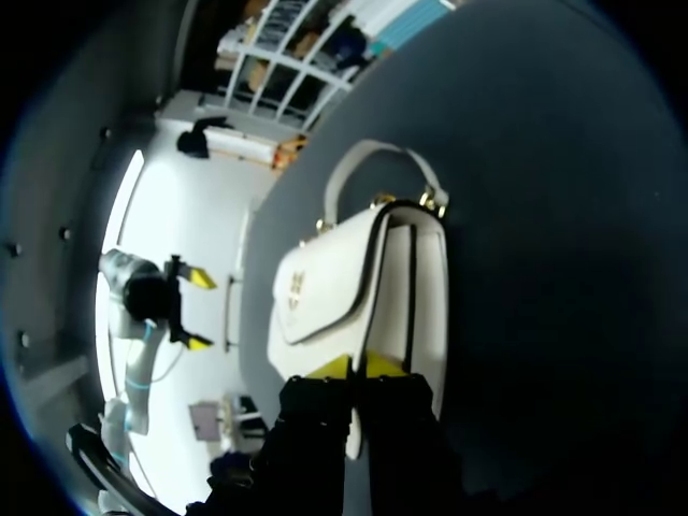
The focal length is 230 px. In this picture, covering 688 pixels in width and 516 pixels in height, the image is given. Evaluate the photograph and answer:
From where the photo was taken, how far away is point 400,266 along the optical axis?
0.125 metres

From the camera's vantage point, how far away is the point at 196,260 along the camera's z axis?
7.125 feet

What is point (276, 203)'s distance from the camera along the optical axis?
0.590m

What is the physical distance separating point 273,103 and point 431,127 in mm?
3974

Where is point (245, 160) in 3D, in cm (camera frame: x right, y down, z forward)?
(-147.5, -144.4, 261.5)

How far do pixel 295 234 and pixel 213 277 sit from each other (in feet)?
7.976

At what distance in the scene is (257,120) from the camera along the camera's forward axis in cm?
273.3

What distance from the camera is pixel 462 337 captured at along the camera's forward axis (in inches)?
4.78

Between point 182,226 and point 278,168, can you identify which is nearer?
point 182,226

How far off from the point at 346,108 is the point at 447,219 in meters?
0.311

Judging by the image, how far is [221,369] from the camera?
222.7 cm

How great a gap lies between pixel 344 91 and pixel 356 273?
3.188m

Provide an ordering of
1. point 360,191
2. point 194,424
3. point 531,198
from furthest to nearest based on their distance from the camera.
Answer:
point 194,424
point 360,191
point 531,198

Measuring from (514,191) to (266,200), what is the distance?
787 mm

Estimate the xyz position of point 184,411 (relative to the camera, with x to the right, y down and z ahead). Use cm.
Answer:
(-210.0, 178.6, 180.1)

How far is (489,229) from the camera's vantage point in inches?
4.65

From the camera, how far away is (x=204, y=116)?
2285mm

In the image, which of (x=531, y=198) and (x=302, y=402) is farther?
(x=531, y=198)

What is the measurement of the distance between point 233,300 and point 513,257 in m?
2.732

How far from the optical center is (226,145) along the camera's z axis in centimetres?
247.9

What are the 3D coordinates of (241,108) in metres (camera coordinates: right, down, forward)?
(-1.770, -2.493, 2.618)

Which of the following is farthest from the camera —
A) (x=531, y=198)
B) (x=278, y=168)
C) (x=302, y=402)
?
(x=278, y=168)

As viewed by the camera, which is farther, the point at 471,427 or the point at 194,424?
the point at 194,424
